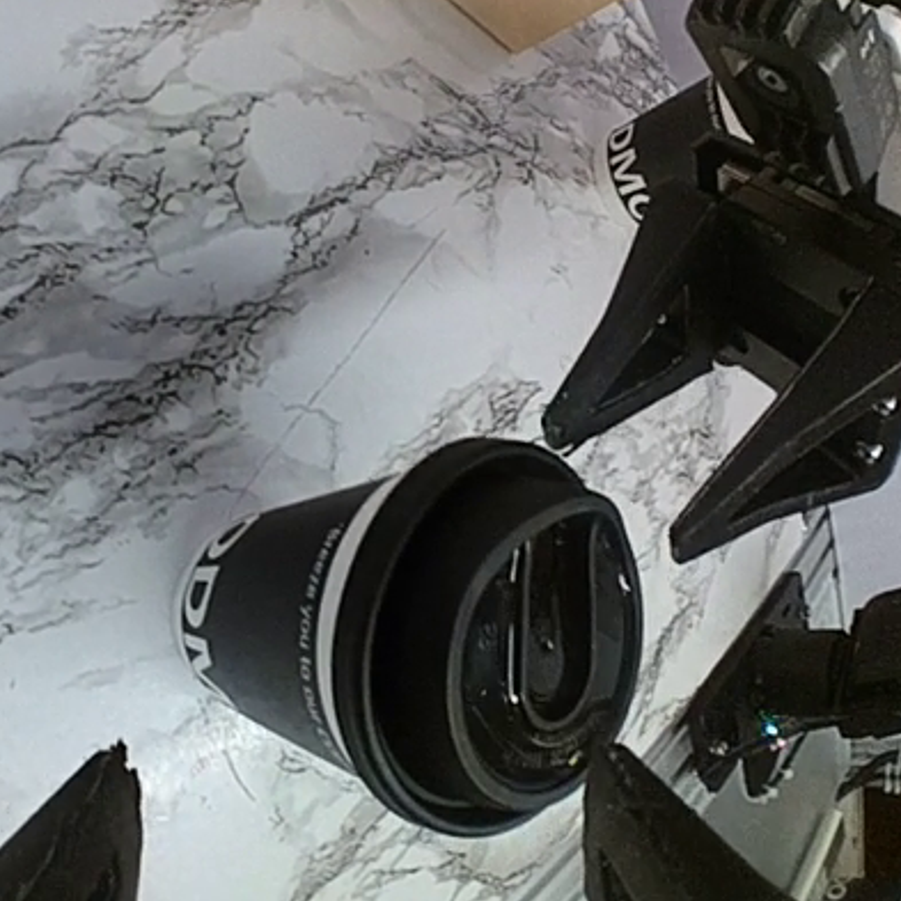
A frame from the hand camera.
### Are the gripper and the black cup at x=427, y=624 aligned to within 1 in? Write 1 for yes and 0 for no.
1

